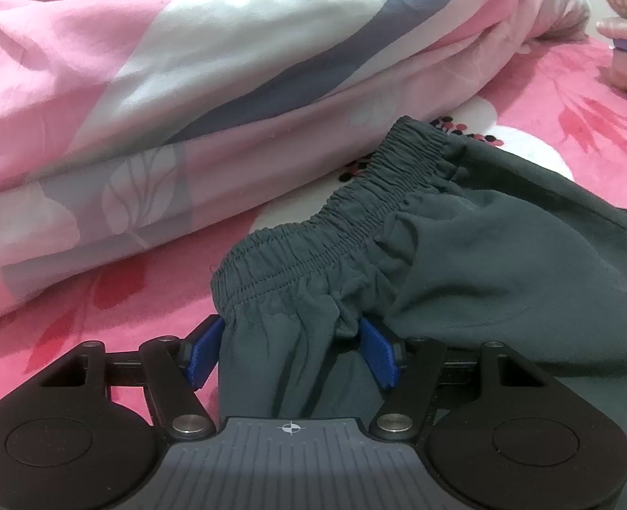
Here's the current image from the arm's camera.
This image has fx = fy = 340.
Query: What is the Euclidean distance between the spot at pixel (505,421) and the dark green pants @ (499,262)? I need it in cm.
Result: Just about 8.5 centimeters.
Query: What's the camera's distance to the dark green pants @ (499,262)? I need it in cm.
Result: About 12.8 centimeters from the camera.
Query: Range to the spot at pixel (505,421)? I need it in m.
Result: Estimated at 0.058 meters.
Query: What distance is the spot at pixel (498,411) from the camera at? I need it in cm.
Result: Close to 6.2 centimeters.
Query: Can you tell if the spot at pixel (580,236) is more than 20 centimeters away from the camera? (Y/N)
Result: N
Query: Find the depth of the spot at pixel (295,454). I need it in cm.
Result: It's roughly 5.6 centimeters from the lens.
